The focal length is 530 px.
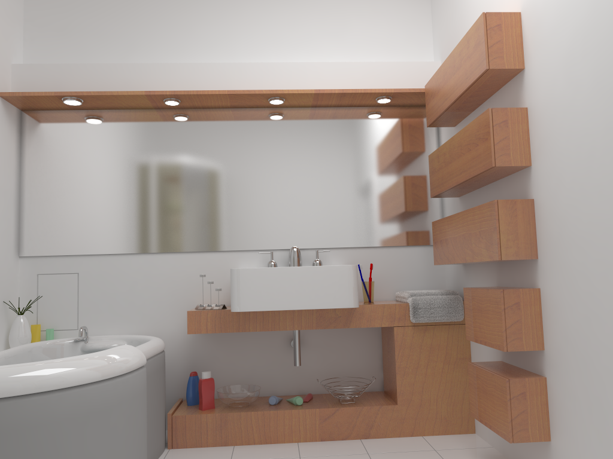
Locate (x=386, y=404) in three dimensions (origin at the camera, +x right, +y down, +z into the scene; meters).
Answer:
(0.43, 0.95, 2.87)

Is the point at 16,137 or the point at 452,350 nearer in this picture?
the point at 452,350

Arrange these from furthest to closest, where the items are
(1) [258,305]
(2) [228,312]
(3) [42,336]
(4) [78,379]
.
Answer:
(3) [42,336] → (2) [228,312] → (1) [258,305] → (4) [78,379]

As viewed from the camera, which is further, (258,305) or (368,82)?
(368,82)

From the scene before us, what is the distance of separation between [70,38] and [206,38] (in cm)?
83

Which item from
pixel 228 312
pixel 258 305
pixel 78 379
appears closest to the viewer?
pixel 78 379

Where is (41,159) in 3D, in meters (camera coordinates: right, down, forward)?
(-1.60, -0.42, 3.19)

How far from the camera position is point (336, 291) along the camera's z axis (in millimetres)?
2691

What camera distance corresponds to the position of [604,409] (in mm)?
1723

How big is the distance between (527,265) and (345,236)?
4.10 feet

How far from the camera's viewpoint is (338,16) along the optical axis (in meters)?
3.40

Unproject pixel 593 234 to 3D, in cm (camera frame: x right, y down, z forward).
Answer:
(95, 2, 176)

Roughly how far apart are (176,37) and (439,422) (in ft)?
9.03

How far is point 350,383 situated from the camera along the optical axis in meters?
3.19

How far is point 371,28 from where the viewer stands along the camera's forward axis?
3.40m

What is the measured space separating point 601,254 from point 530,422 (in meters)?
0.77

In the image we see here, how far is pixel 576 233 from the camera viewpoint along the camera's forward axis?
6.09 feet

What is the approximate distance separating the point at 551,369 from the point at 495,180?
894 mm

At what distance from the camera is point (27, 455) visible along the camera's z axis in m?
1.40

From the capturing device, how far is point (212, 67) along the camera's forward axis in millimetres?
3176

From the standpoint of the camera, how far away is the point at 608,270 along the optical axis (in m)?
1.69

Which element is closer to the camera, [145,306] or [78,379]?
[78,379]

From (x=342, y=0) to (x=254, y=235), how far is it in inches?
63.6
